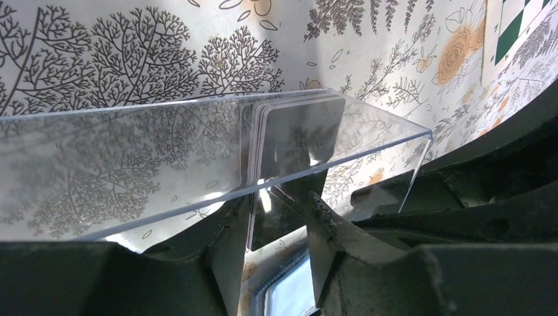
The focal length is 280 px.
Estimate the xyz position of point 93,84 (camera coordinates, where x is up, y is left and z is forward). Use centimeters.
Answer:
(2.5, 6.2, 9.3)

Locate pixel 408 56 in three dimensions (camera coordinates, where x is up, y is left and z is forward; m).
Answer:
(0.071, -0.088, 0.193)

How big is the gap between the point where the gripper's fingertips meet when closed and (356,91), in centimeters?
8.4

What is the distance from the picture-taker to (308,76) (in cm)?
14.7

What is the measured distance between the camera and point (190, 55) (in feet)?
0.351

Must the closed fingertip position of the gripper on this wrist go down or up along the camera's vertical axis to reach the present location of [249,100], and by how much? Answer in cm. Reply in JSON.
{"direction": "up", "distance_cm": 4.8}

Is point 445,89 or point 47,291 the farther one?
point 445,89

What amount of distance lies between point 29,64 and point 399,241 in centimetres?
15.1

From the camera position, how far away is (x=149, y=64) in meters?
0.100

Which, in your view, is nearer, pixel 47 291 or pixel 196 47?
pixel 47 291

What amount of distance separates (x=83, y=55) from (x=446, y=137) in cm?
33.1

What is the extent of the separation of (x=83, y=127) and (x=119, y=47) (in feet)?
0.100

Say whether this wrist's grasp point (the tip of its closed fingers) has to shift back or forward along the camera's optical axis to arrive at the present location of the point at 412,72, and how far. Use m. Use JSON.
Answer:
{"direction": "forward", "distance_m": 0.056}

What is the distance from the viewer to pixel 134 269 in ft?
0.133

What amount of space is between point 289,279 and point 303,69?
0.154 metres

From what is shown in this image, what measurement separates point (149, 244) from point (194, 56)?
0.093 meters

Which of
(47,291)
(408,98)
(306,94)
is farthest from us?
(408,98)

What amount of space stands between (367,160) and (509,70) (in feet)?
0.793

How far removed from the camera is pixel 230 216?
0.104 metres

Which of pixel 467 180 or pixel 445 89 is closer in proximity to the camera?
pixel 467 180

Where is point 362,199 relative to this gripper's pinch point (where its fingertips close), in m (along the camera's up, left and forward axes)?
(-0.003, -0.049, 0.012)

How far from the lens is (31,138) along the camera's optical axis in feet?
0.296

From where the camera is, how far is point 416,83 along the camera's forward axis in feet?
0.709

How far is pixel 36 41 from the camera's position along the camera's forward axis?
80 millimetres

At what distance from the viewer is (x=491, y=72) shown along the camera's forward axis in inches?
11.54

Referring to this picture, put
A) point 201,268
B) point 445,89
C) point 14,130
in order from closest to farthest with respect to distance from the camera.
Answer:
point 201,268
point 14,130
point 445,89

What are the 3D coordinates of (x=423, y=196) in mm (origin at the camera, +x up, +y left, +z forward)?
(-18, -72, 141)
